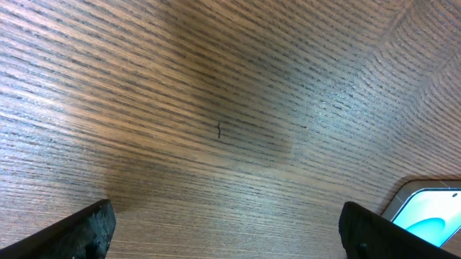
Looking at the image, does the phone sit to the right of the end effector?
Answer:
Yes
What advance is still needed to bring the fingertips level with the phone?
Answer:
0.037 m
